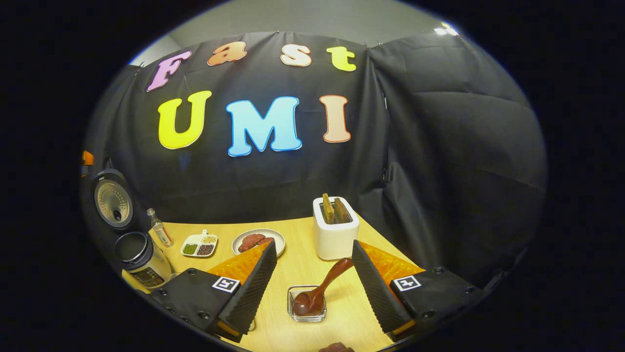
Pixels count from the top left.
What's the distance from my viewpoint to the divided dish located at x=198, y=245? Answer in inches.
About 17.2 in from the camera.
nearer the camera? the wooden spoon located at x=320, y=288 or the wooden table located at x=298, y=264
Should be the wooden spoon.
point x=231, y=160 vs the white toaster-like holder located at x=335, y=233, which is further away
Point x=231, y=160 sits farther back.
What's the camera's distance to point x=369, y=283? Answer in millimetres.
82 mm from the camera.
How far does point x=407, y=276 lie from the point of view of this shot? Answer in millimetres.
Roughly 68 mm from the viewpoint.
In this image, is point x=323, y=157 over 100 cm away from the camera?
nope
